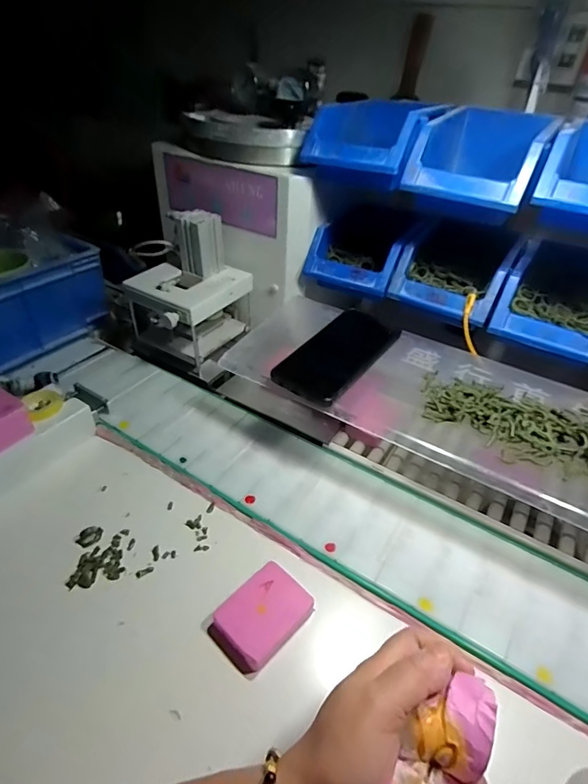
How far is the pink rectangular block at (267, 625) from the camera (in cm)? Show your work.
Edge pixels: (224, 654), (296, 581)
True size ≈ 8.6 cm
Size in the image = √((296 - 224)² + (654 - 581)²) = 103 px
Focal length ≈ 440 px
Depth = focal length × true size / size in the image = 440 × 8.6 / 103 = 36.7 cm
